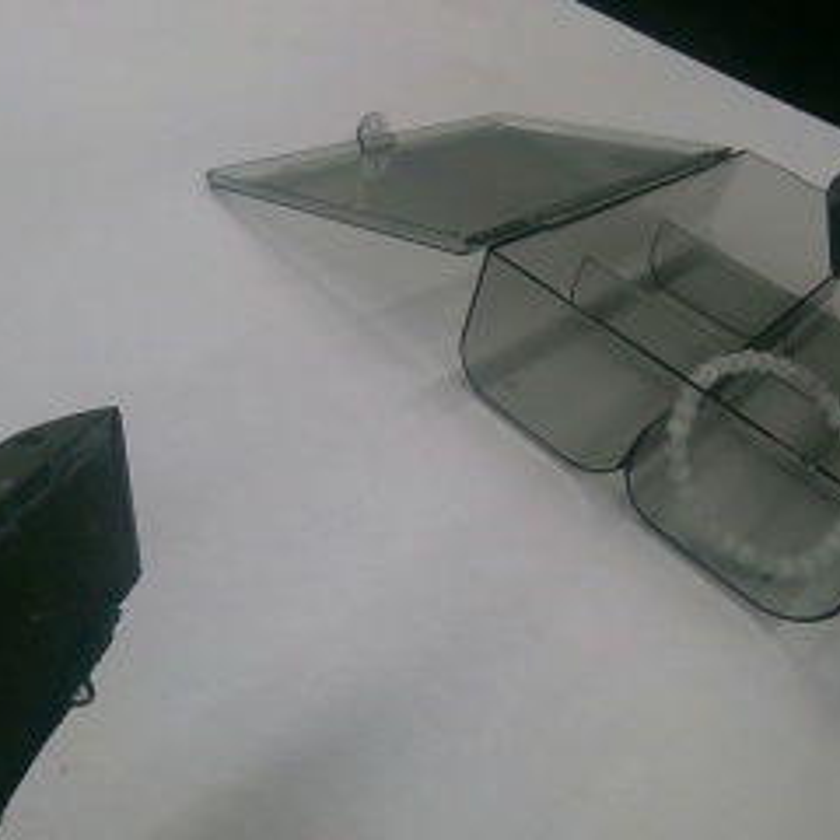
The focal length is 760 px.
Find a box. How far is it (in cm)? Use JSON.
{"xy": [663, 316], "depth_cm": 28.9}
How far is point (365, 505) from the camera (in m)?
0.188
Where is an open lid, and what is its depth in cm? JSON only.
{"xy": [474, 173], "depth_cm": 32.9}
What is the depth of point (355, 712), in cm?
14.8
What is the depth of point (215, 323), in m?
0.225
